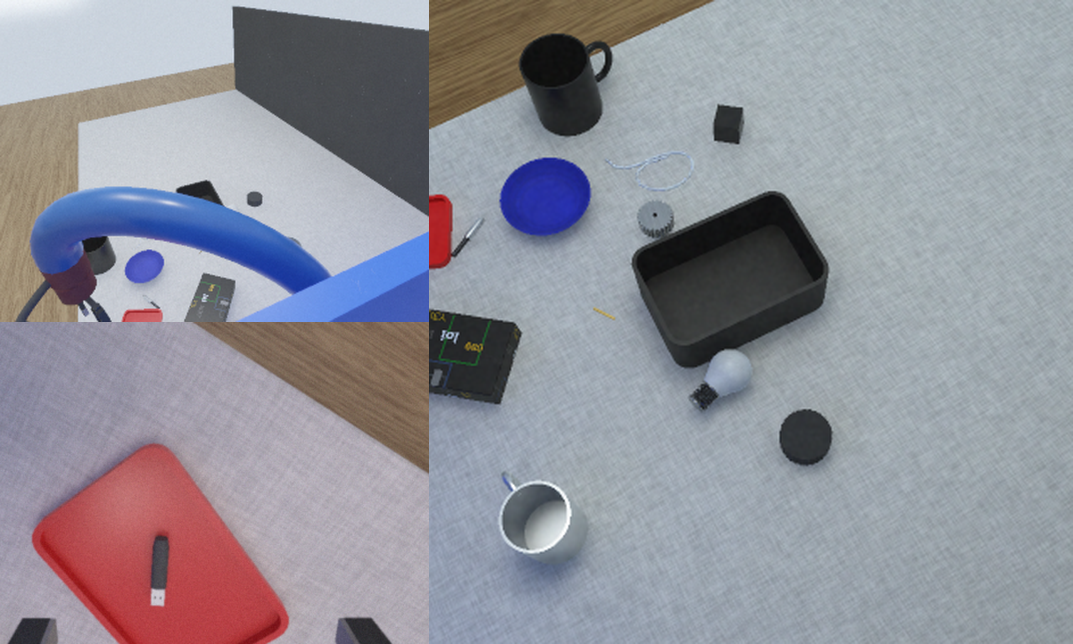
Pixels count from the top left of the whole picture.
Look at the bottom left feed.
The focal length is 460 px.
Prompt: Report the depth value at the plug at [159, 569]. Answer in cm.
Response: 27.5

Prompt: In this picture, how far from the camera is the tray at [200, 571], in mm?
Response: 289

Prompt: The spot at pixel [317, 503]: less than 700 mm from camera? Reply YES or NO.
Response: YES

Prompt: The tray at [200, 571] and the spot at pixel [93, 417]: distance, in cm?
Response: 11.5

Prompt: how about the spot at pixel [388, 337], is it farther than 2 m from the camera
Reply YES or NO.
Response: NO

